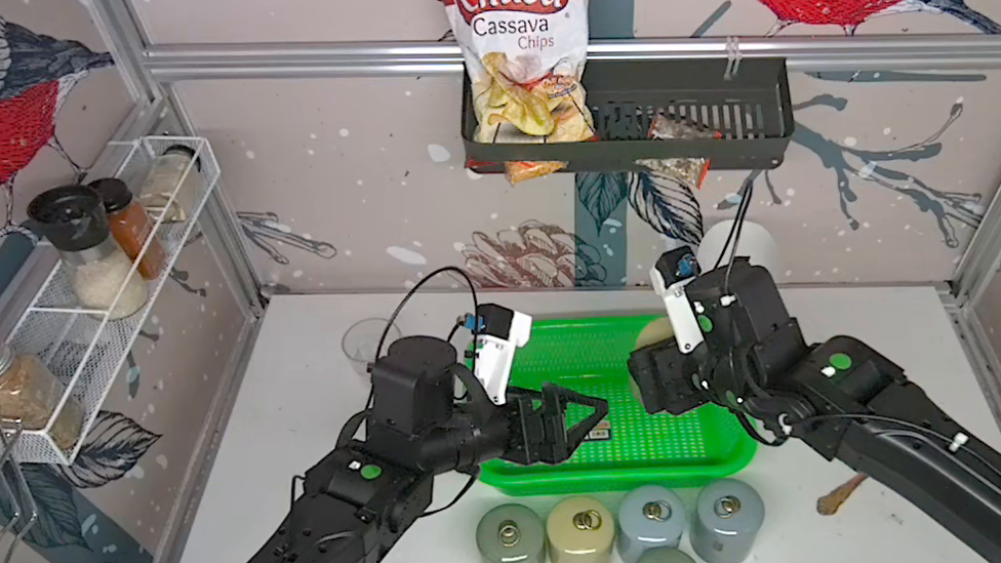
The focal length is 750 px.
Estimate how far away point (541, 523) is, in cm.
87.2
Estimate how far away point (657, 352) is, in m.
0.688
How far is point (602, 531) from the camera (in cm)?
86.1
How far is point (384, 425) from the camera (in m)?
0.605
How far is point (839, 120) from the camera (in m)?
1.063
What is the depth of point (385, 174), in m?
1.118
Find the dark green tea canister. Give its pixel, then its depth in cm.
(511, 537), 84.8 cm
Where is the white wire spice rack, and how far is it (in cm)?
(164, 185), 85.4 cm
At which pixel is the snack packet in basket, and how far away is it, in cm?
(663, 127), 92.5 cm
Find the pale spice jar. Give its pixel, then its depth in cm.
(167, 189), 85.1 cm
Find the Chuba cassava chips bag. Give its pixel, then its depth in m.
(531, 83), 0.875 m
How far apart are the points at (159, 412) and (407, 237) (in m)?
0.440
